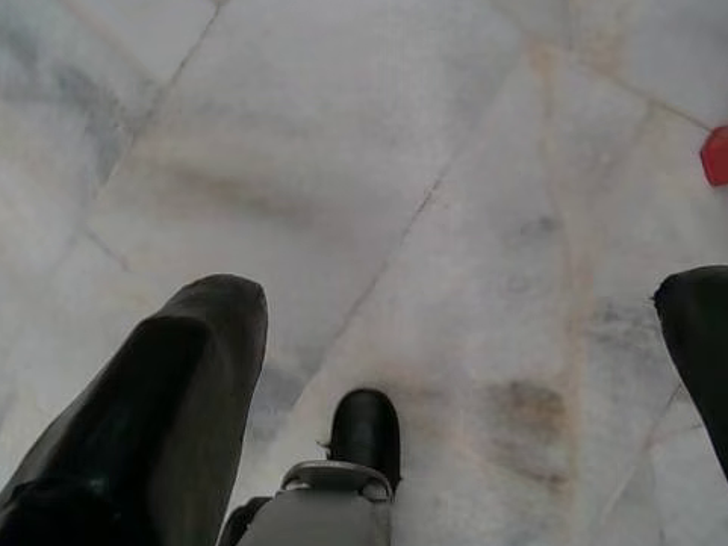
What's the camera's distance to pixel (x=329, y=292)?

~66.9 centimetres.

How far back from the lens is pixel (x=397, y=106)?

~67.0 centimetres.

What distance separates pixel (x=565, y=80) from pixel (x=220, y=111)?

~38.7 centimetres.

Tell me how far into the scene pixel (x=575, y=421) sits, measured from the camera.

~63.6 centimetres.

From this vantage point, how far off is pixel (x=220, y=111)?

~69.4 centimetres.

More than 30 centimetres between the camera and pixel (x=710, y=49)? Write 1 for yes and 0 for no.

1

